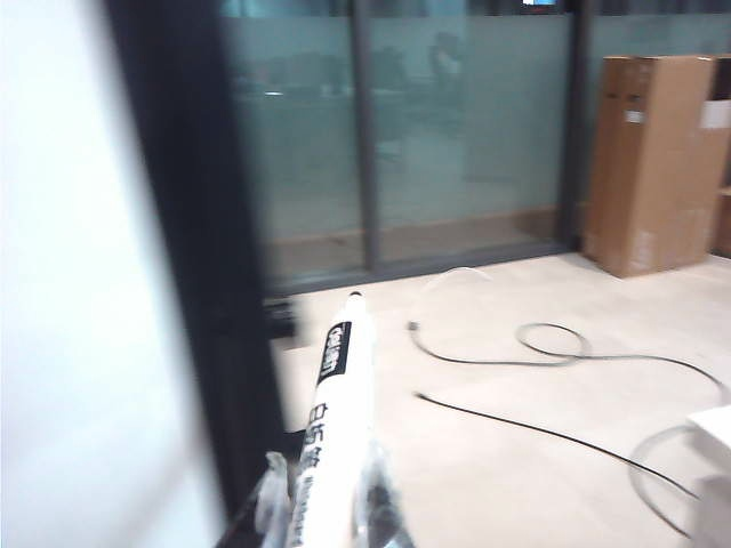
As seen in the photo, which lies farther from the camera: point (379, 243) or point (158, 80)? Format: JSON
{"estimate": "point (379, 243)"}
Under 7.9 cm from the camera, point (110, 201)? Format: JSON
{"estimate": false}
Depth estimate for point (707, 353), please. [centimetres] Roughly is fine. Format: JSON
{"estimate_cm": 193}
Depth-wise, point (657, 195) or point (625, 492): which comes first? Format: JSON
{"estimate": "point (625, 492)"}
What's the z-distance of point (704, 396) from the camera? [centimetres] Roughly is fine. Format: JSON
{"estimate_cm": 167}
